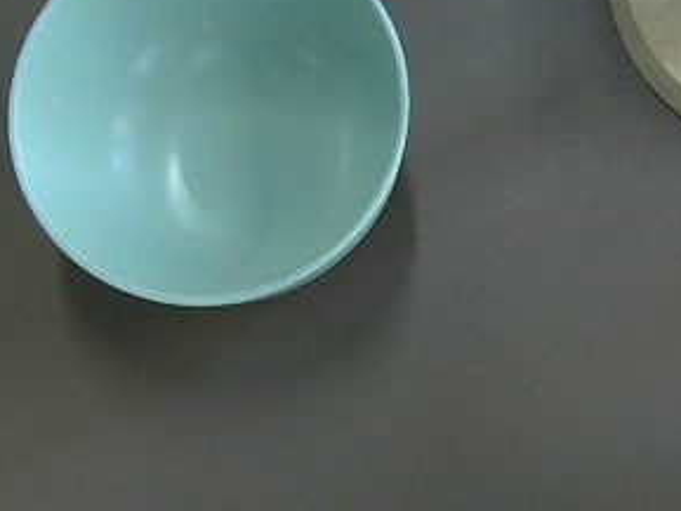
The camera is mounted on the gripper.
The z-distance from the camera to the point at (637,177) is 16in.
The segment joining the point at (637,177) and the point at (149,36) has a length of 7in.
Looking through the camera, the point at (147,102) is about 17in away.
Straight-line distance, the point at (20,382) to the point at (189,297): 4in.
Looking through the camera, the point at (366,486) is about 16in away.
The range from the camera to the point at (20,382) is 17in.
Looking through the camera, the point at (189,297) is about 14in away.
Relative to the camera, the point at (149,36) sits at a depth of 17in.
